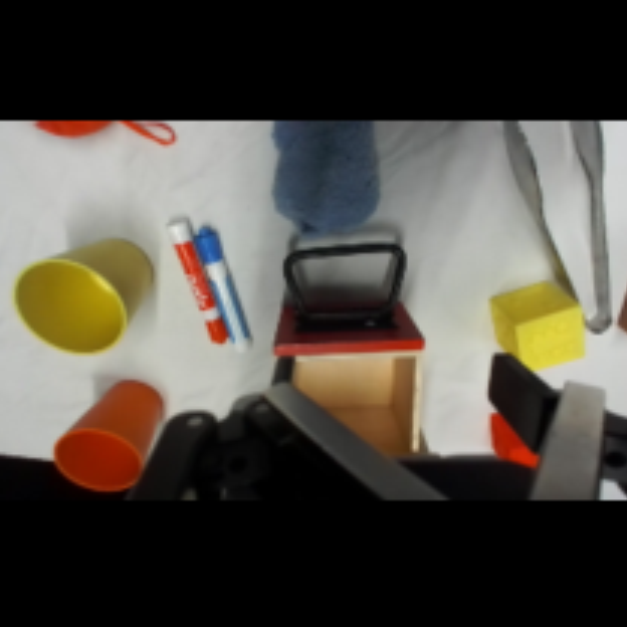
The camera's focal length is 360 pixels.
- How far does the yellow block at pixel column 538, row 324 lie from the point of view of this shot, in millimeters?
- About 314 millimeters
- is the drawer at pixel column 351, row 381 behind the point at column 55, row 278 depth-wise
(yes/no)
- Yes
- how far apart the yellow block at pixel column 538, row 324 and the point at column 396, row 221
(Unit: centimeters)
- About 15 centimeters
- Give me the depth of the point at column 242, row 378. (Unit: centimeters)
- About 40 centimeters
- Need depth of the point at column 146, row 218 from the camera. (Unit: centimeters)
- About 32 centimeters
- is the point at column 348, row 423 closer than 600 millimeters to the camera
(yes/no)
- Yes
